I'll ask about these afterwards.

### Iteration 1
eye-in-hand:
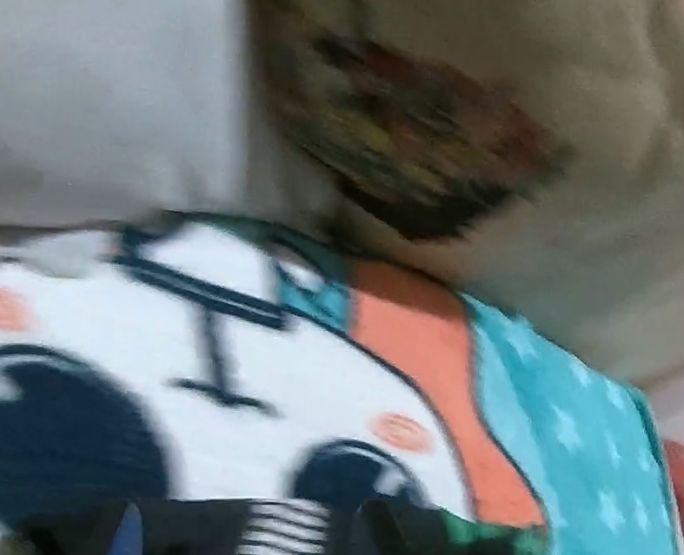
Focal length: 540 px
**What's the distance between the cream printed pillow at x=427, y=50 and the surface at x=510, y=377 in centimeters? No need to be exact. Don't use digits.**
thirty-one centimetres


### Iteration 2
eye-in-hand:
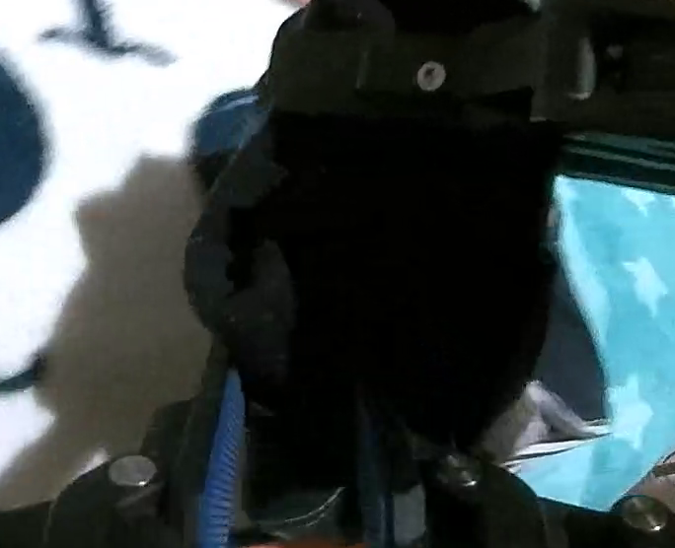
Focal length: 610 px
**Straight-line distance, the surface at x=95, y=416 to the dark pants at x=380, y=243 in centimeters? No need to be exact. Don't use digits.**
eleven centimetres

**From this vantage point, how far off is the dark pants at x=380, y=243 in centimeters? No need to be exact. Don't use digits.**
twelve centimetres


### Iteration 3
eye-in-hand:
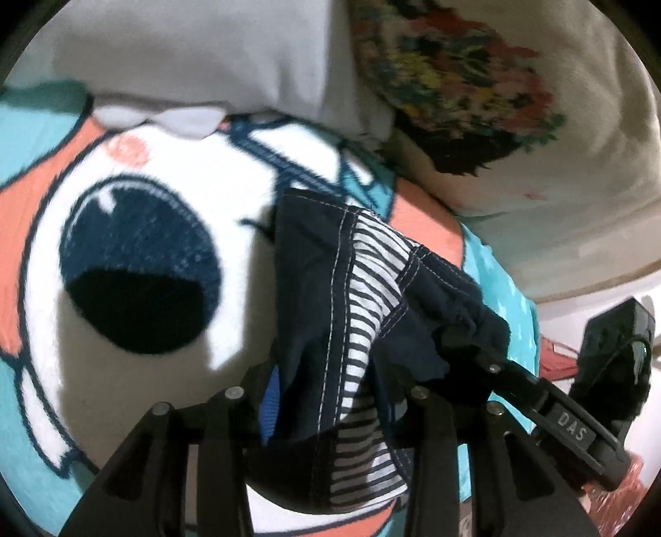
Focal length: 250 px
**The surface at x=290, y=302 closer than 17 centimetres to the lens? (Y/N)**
Y

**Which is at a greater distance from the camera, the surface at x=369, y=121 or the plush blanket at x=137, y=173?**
the surface at x=369, y=121

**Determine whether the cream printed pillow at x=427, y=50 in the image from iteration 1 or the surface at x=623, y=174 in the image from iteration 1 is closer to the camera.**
the cream printed pillow at x=427, y=50 in the image from iteration 1

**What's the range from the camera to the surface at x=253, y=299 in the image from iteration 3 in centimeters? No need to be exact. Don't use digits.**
thirteen centimetres

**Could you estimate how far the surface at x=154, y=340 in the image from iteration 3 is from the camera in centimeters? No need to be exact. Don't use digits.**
ten centimetres

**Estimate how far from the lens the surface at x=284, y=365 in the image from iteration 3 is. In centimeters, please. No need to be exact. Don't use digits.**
nine centimetres

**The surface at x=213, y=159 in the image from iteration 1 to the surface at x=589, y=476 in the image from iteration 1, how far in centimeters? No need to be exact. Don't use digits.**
forty-seven centimetres

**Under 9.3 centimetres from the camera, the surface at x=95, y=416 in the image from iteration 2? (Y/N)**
N

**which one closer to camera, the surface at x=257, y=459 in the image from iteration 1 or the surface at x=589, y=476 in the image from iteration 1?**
the surface at x=257, y=459 in the image from iteration 1

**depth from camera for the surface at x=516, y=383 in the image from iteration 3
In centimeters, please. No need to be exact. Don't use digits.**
nine centimetres

